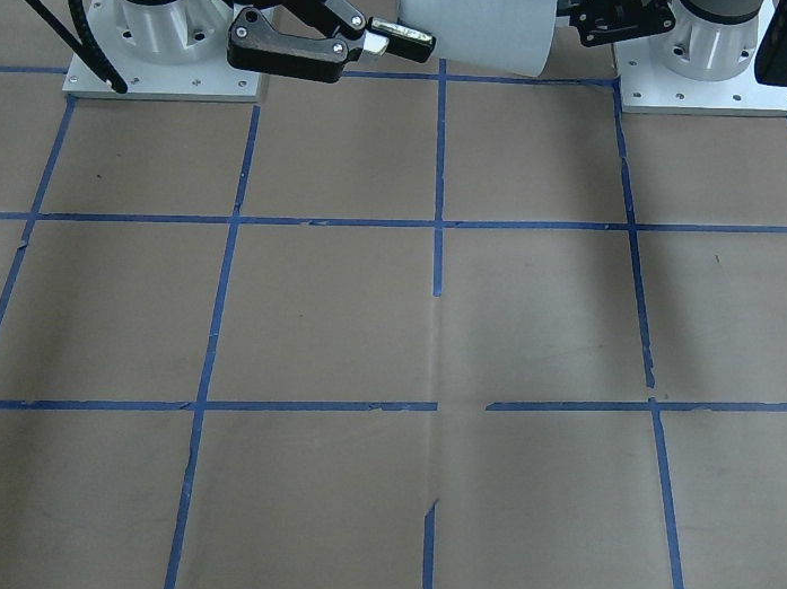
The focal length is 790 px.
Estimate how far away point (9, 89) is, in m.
1.043
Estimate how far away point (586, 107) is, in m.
1.076
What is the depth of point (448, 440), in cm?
83.2
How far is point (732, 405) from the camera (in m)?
0.867
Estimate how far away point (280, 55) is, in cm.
40.3
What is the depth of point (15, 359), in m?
0.860
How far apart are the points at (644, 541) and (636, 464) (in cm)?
7.8
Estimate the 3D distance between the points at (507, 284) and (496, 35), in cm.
51.8
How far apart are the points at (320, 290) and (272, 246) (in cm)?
8.6
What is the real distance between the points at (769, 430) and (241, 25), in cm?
68.7
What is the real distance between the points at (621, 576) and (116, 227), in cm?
70.1
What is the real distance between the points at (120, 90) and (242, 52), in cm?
75.3
